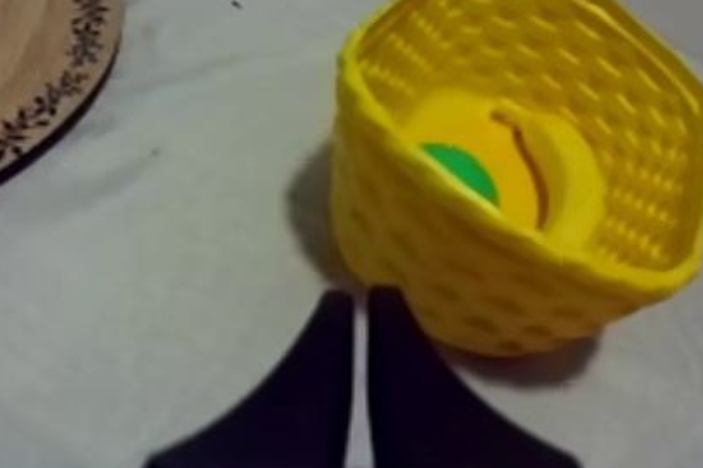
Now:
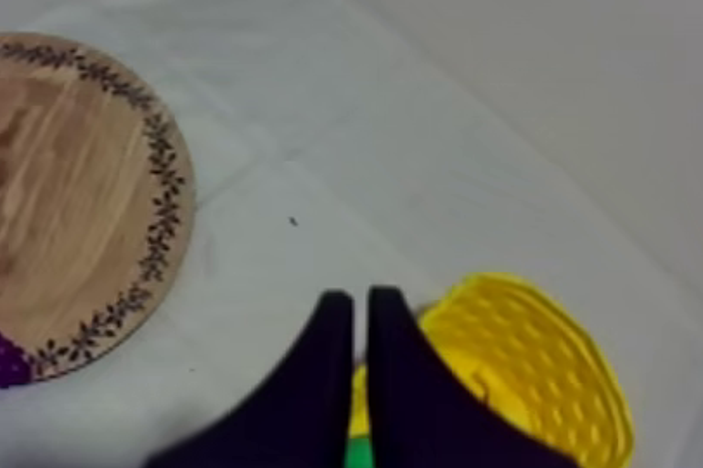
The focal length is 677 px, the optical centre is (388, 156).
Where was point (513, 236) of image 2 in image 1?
hidden
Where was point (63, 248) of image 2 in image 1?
out of view
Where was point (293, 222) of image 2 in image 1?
[236, 5]
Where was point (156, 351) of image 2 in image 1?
[104, 142]
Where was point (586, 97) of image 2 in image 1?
out of view
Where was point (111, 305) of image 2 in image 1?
[40, 97]
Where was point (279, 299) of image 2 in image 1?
[242, 71]
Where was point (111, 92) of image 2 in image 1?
out of view
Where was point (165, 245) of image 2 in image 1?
[95, 31]
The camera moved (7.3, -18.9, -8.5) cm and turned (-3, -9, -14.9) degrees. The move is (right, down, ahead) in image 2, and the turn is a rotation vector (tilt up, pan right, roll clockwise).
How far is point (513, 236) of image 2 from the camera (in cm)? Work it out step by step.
Match in image 1: hidden, so can't triangulate
Depth by eye ≈ 58.8 cm
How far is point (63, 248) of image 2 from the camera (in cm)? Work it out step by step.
Match in image 1: out of view, so can't triangulate
Depth by eye ≈ 43.8 cm
